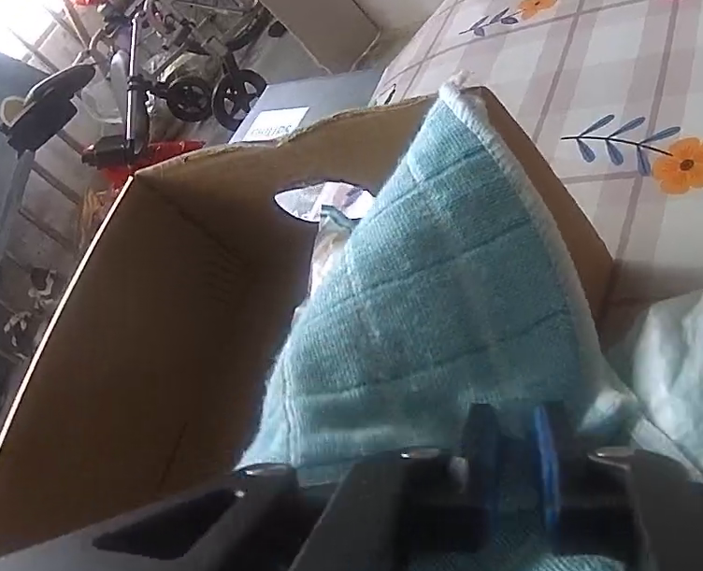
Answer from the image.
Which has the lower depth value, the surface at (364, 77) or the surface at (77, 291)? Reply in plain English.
The surface at (77, 291).
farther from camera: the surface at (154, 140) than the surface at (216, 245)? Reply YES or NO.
YES
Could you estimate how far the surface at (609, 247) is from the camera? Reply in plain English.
32.6 centimetres.
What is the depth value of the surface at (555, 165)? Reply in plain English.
38.1 centimetres or so.
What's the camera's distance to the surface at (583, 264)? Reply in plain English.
29.1 centimetres.
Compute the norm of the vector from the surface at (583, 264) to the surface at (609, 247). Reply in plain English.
4.5 centimetres
